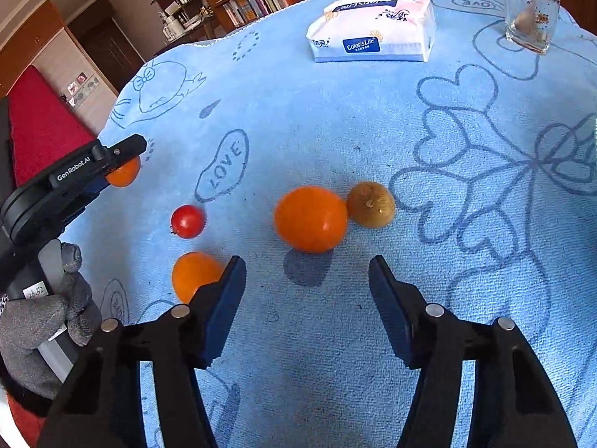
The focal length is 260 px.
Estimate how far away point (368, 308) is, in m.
0.120
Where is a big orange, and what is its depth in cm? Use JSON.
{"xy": [126, 174], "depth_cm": 17.9}
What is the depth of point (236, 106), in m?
0.275
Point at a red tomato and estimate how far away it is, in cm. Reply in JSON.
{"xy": [188, 219], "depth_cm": 18.4}
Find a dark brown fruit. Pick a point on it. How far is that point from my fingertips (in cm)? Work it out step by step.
Where the fingertips would meet: pixel (307, 267), depth ≈ 12.9 cm
Dark brown fruit: pixel (371, 206), depth ≈ 12.9 cm
Ahead = object depth - fingertip depth = 12.9 - 12.9 = 0.0 cm
Right of the fingertips ≈ 3.3 cm
Down from the fingertips ≈ -3.1 cm
Distance = √(ahead² + right² + down²) = √(0.0² + 3.3² + (-3.1)²) = 4.5 cm
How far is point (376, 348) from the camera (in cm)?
10.6
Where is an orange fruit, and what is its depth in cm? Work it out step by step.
Location: (311, 215)
Edge pixels: (274, 219), (347, 219)
Apparent size = 347 - 274 = 73 px
Actual size ≈ 4.0 cm
Distance = focal length · actual size / apparent size = 260 · 4.0 / 73 = 14.2 cm
